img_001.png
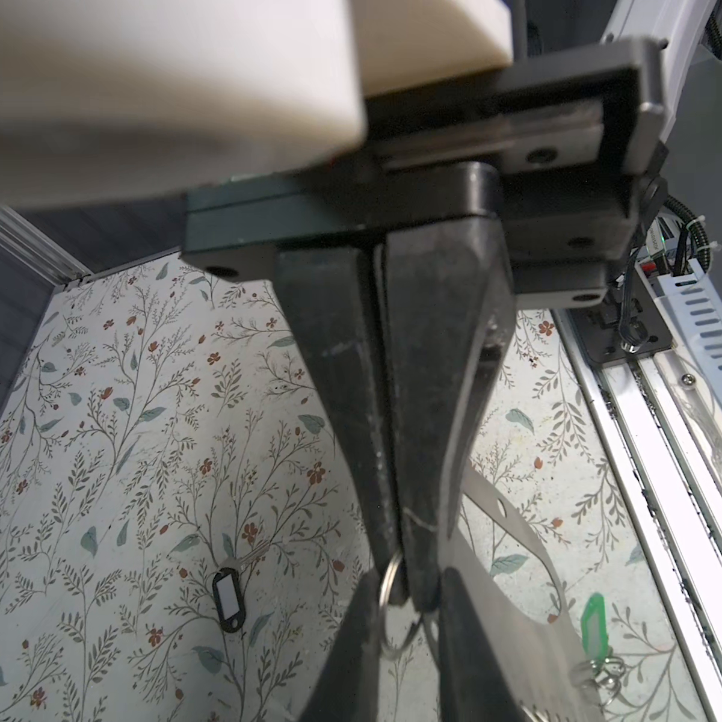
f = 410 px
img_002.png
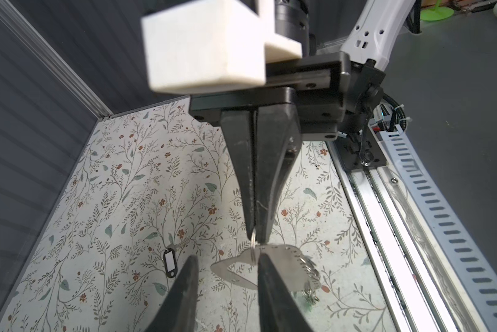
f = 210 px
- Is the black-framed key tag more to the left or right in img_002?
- left
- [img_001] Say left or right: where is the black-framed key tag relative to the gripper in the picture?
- left
